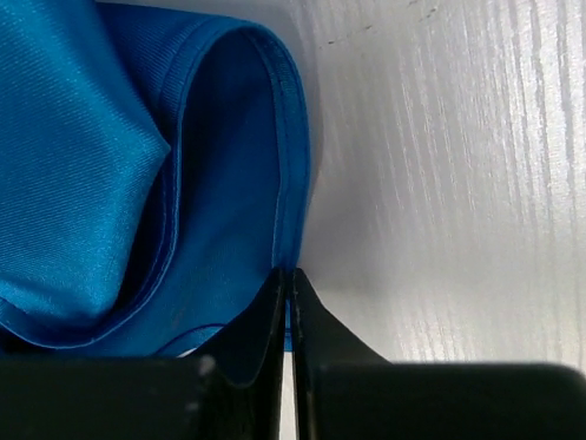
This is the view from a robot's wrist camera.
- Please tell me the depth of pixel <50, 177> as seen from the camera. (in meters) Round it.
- Approximately 0.13 m.
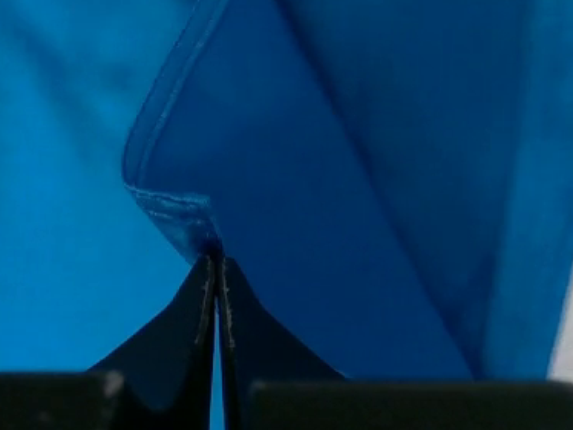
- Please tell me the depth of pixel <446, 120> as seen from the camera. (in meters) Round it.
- Approximately 0.20 m.
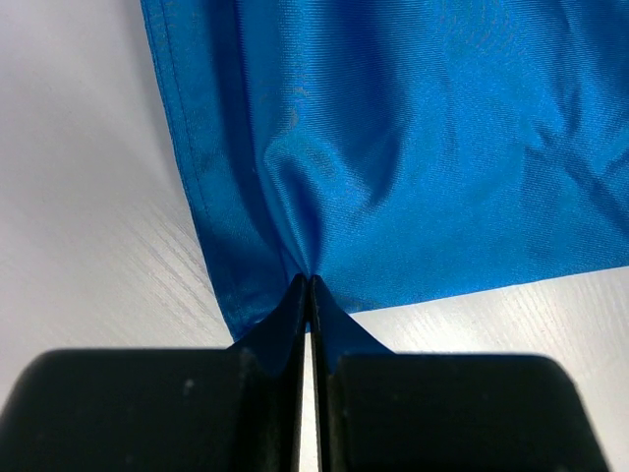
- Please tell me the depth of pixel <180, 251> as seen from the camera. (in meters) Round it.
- Approximately 0.15 m.
